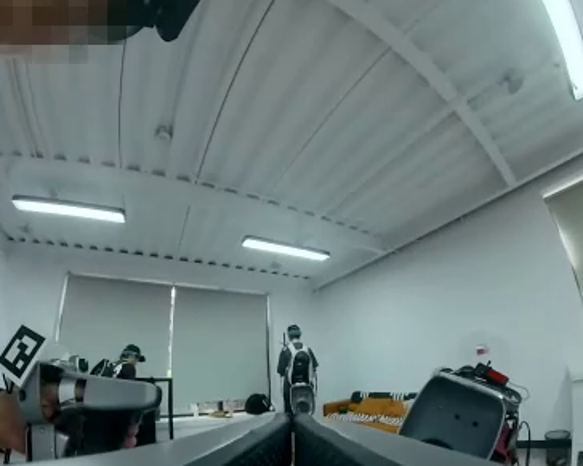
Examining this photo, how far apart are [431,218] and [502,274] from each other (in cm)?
112.2

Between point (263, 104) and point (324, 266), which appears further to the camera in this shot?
point (324, 266)

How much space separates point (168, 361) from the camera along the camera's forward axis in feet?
10.520

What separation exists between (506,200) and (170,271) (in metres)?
4.886

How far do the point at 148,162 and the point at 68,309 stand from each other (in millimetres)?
2785

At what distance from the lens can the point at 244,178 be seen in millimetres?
2433

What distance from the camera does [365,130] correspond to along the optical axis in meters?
2.002

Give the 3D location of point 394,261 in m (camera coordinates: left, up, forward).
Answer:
(-1.585, -0.395, 3.528)

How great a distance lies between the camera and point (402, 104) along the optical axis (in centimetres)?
177.5

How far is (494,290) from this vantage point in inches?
86.98

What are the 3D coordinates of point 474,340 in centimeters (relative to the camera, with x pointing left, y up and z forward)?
(-214.1, -111.8, 218.3)

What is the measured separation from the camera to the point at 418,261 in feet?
10.408

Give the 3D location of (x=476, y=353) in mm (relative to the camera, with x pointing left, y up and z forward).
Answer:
(-2150, -1252, 2113)

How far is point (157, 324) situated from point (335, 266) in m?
3.282

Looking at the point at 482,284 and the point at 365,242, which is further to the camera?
the point at 365,242

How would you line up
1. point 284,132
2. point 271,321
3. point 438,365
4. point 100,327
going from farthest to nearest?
1. point 271,321
2. point 100,327
3. point 438,365
4. point 284,132

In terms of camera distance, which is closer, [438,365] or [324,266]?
[438,365]

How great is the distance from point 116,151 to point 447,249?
3.811 meters

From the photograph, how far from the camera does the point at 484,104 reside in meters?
1.668

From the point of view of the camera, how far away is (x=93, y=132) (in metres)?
1.703

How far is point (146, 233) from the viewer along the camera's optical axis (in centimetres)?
308.2

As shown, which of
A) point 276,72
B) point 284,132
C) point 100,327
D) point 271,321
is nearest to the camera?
point 276,72

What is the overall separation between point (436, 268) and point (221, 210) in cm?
279.4
